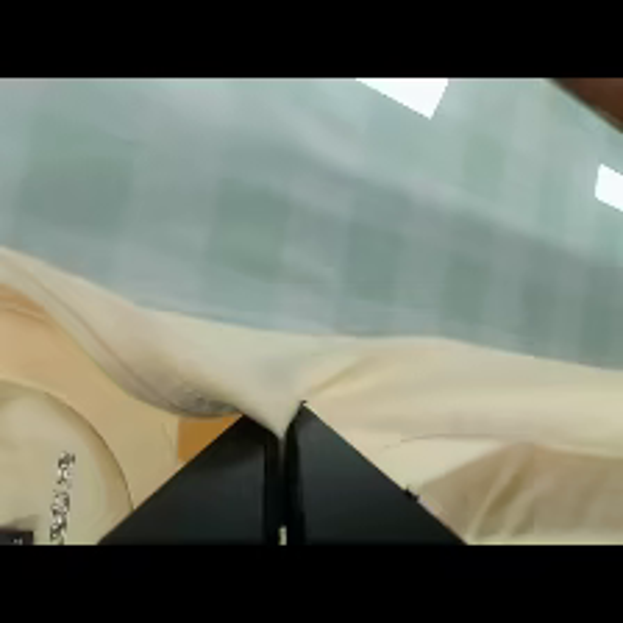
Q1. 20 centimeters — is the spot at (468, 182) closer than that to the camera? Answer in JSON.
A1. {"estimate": false}

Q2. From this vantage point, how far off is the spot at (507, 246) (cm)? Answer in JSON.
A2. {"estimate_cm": 41}

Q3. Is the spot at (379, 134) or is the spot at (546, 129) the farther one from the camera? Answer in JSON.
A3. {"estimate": "spot at (546, 129)"}

